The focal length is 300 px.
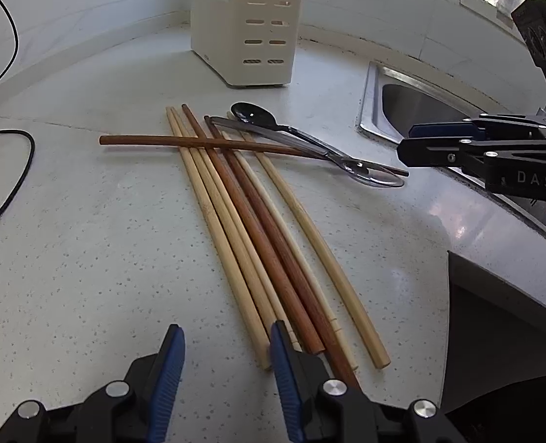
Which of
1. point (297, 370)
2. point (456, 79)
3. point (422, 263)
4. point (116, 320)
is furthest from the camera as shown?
point (456, 79)

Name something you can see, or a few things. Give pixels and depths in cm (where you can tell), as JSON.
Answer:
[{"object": "black spoon", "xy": [252, 114], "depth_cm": 25.5}, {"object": "steel sink", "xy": [405, 103], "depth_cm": 53.2}, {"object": "black cable", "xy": [11, 196]}, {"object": "cream slotted utensil holder", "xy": [248, 14], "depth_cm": 25.7}, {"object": "metal spoon", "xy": [372, 174], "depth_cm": 23.9}]

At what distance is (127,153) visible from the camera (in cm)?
21.6

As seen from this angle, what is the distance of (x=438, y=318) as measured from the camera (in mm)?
155

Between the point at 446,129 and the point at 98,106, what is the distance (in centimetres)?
32.8

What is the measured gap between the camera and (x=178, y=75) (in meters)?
0.345

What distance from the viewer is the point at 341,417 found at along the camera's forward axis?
0.201 ft

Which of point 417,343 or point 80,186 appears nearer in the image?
point 417,343

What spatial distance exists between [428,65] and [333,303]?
26.33 inches

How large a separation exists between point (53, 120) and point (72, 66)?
0.786 ft

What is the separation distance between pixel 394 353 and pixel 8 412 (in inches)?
7.80

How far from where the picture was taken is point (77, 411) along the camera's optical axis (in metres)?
0.053

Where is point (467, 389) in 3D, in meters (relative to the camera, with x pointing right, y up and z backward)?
(0.122, -0.093, -0.132)

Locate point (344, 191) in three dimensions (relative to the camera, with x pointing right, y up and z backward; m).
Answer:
(0.052, 0.022, -0.217)

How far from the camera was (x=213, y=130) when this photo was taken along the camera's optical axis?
24.5 cm

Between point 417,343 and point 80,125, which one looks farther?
point 80,125

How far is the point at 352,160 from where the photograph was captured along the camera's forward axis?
23.4 centimetres

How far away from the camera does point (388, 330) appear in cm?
14.6
